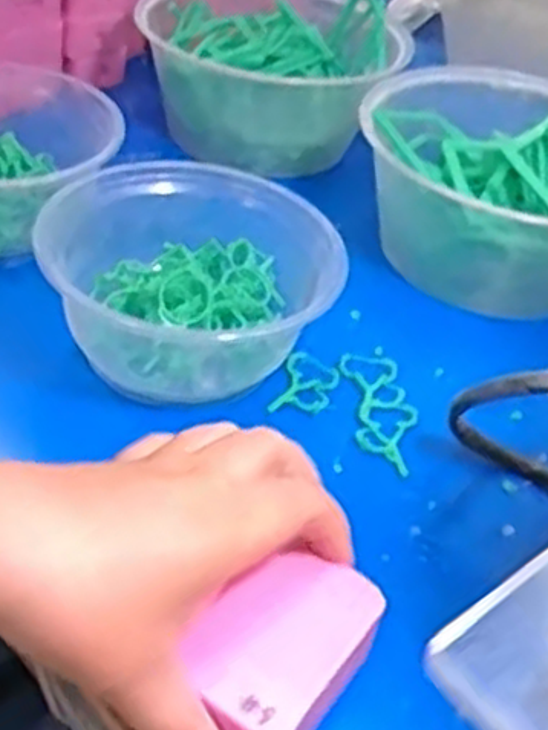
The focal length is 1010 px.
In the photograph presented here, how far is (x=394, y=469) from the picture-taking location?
0.437 meters

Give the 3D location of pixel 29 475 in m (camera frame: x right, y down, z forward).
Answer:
(-0.075, 0.033, 0.306)

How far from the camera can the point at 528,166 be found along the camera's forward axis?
51.1cm

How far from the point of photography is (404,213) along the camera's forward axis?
0.542 metres

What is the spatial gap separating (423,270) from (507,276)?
0.141ft

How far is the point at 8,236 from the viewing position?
1.679 feet

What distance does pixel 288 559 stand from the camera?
0.356 metres

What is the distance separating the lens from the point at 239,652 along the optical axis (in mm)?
325

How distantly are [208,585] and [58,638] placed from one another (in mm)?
48

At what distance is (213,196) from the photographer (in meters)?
0.490

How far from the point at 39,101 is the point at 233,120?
0.116 meters

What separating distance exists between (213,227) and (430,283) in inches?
5.10

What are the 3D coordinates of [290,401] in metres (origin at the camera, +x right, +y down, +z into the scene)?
(0.006, 0.015, 0.455)

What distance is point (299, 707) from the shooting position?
1.039 ft

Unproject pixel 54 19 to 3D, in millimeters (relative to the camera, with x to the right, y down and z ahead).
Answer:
(-140, -220, 615)

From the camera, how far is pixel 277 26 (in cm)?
59.7

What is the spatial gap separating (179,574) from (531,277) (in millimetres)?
295
